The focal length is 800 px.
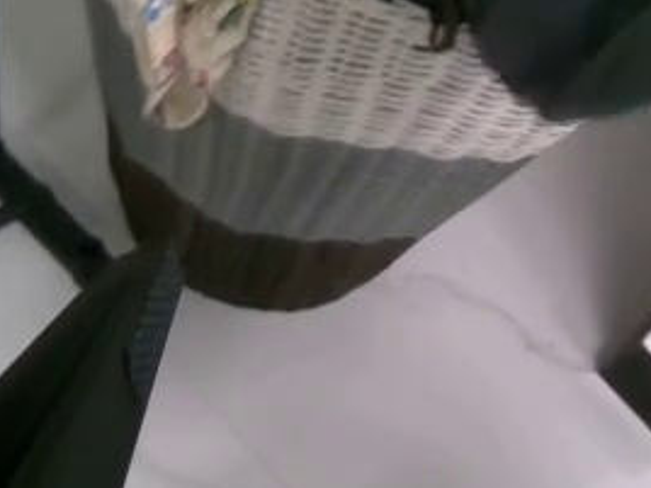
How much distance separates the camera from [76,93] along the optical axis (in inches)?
38.19

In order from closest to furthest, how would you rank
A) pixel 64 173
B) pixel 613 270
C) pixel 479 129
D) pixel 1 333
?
pixel 479 129, pixel 1 333, pixel 64 173, pixel 613 270

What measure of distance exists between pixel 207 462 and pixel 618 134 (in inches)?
33.89

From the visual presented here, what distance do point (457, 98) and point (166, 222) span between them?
1.071 feet

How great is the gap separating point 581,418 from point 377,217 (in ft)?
1.320

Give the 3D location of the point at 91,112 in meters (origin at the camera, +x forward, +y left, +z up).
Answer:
(0.961, 0.267, 0.151)

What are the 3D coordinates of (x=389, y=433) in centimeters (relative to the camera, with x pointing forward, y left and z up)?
(85.3, -7.3, -20.8)

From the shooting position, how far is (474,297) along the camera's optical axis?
98.6cm

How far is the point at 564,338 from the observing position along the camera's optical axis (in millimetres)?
990

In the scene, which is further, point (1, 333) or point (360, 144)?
point (1, 333)

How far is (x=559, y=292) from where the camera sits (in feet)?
3.375

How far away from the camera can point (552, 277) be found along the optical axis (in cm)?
104.0

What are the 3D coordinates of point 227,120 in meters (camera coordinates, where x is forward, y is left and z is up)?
(0.618, 0.072, 0.093)

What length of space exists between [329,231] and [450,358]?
0.269 meters

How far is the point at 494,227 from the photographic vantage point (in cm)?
106.2

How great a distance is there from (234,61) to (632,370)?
2.128ft

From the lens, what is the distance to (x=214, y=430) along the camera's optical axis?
0.804m

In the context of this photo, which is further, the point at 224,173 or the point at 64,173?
the point at 64,173

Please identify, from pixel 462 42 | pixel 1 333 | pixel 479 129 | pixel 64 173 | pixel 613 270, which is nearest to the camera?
pixel 462 42

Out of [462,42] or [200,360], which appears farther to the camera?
[200,360]

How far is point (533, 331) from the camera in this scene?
98.2cm

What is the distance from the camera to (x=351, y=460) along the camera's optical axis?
0.823m

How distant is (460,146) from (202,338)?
1.191 feet
